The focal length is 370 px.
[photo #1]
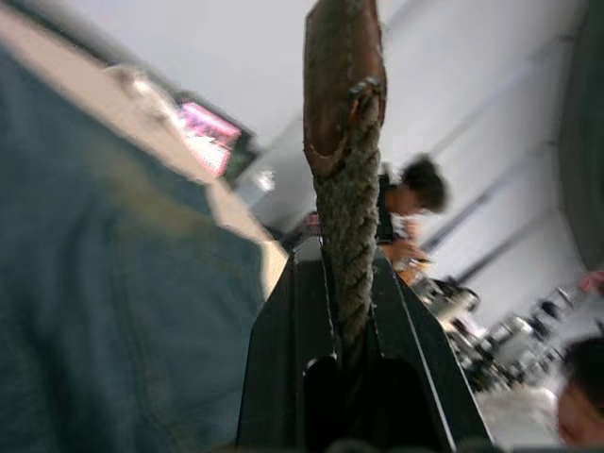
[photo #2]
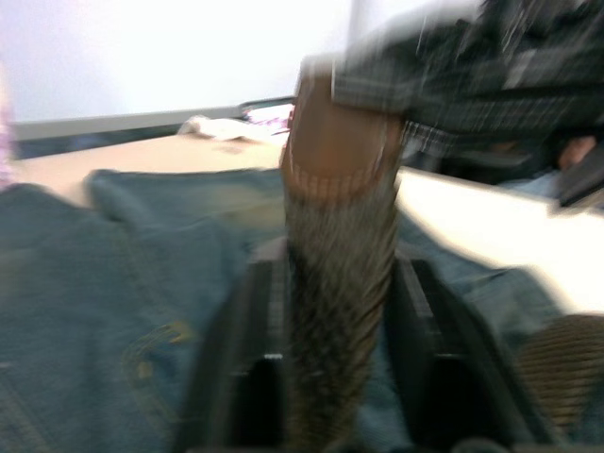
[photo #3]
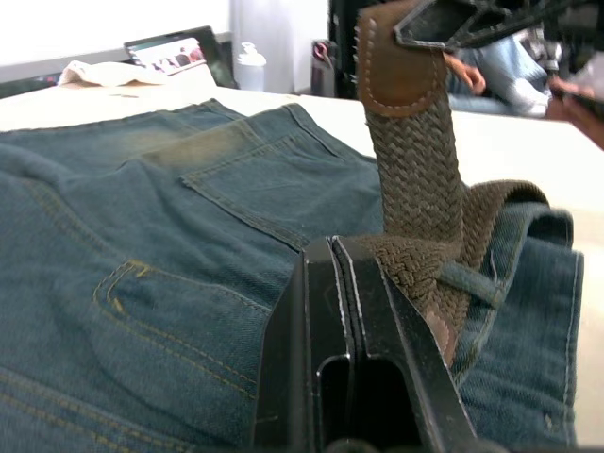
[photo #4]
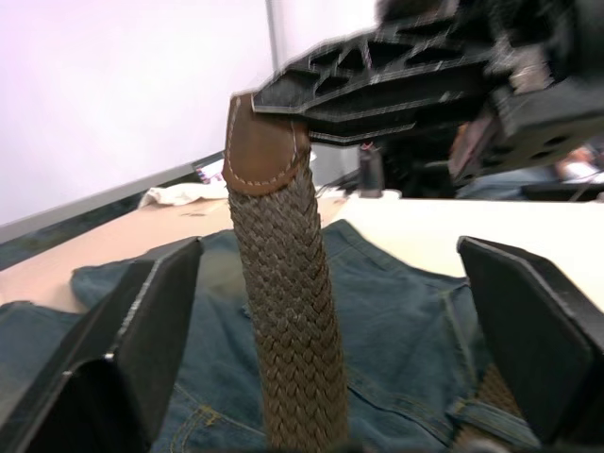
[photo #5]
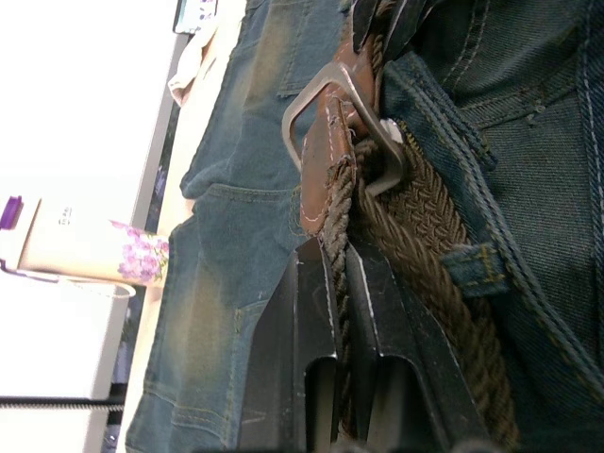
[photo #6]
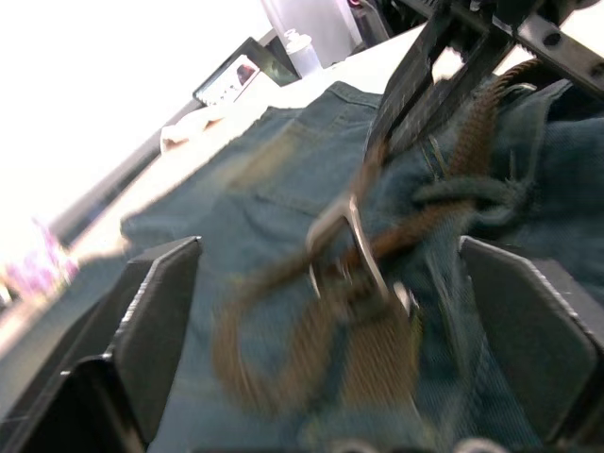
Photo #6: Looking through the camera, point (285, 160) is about 382 millimetres away.
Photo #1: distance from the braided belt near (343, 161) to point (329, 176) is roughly 5 millimetres
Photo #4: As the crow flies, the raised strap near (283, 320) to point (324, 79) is 77 millimetres.
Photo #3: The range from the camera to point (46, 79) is 717 millimetres.
